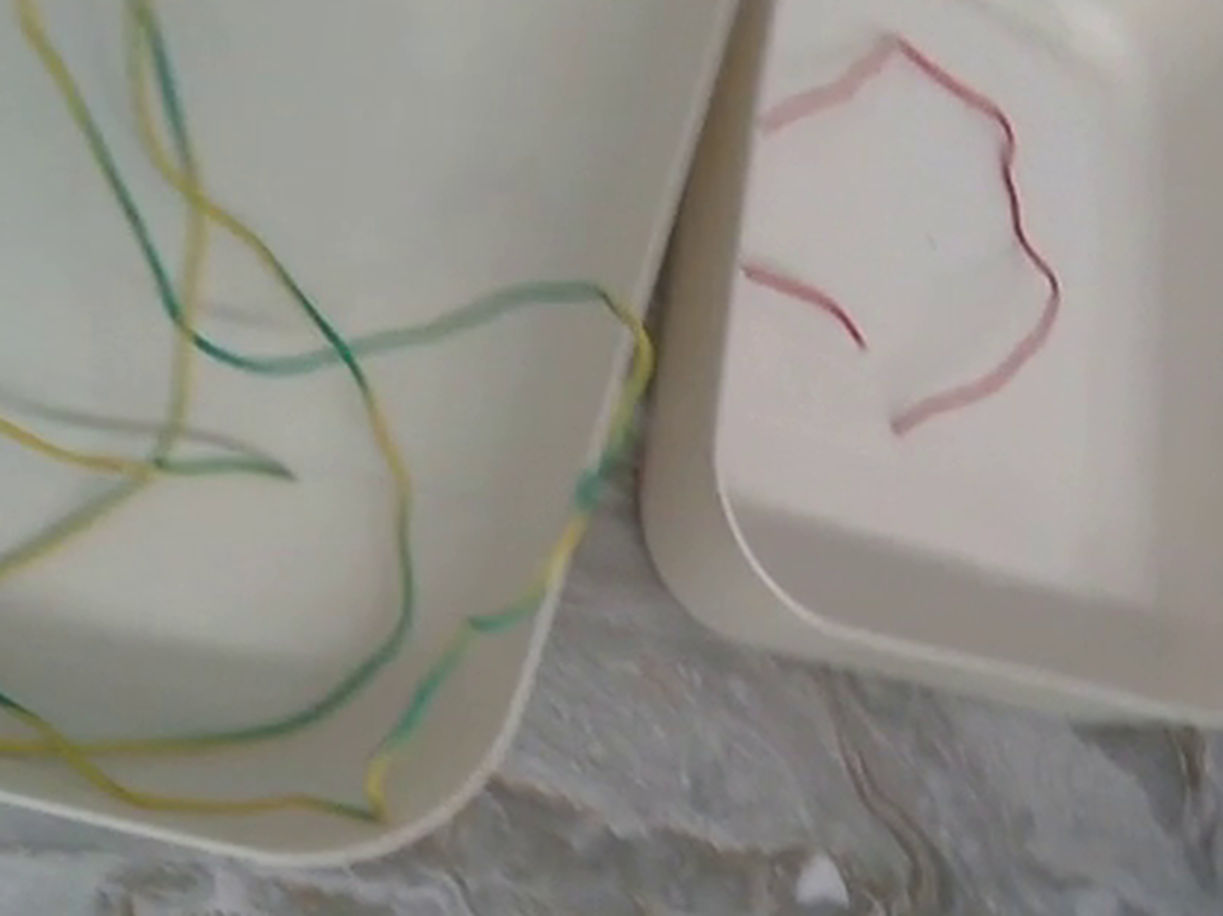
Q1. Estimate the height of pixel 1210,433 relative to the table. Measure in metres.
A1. 0.043

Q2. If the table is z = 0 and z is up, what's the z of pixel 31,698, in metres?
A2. 0.000

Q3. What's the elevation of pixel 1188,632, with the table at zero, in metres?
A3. 0.036

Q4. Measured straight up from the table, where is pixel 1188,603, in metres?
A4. 0.033

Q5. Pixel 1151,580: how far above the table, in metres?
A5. 0.015

